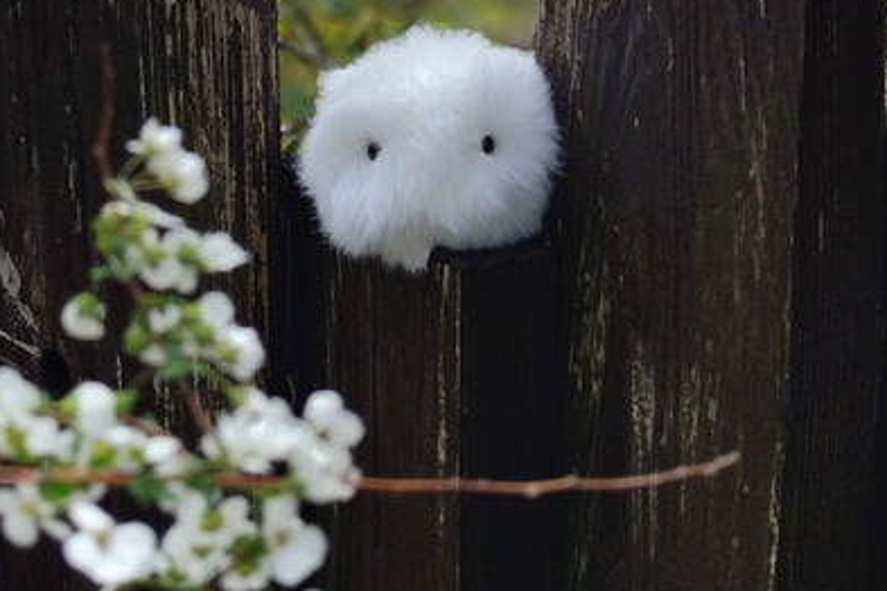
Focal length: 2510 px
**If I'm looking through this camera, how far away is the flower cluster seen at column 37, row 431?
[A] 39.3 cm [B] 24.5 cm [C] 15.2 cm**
[A] 39.3 cm

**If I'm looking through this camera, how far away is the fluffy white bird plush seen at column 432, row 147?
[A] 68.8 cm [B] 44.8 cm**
[B] 44.8 cm

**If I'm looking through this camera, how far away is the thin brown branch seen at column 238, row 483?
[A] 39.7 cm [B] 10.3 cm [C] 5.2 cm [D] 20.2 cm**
[A] 39.7 cm

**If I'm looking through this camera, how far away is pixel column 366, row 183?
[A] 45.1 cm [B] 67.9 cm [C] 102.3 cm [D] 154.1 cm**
[A] 45.1 cm

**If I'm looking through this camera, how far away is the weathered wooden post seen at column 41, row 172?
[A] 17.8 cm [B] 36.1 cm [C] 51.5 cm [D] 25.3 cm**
[C] 51.5 cm

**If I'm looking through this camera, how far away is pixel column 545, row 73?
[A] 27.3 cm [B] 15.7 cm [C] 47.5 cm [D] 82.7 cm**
[C] 47.5 cm

